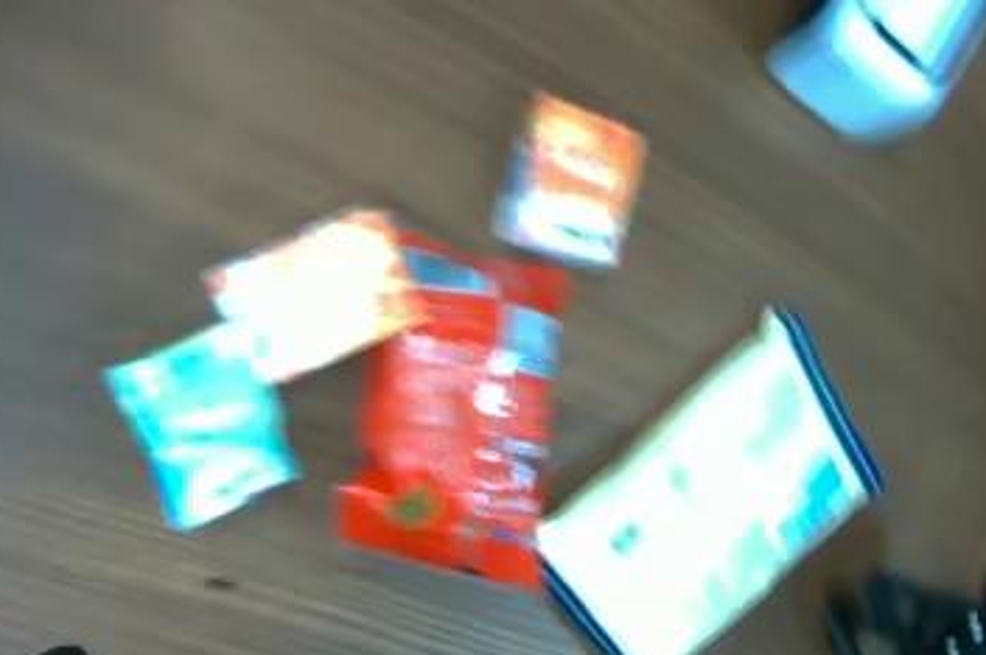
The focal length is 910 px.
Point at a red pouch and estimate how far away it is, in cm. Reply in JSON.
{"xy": [441, 505], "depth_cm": 41.0}
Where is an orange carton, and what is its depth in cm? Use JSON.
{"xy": [578, 155], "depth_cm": 45.3}
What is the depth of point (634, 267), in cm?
51.0
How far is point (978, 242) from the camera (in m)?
0.672
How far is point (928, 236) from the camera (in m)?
0.641
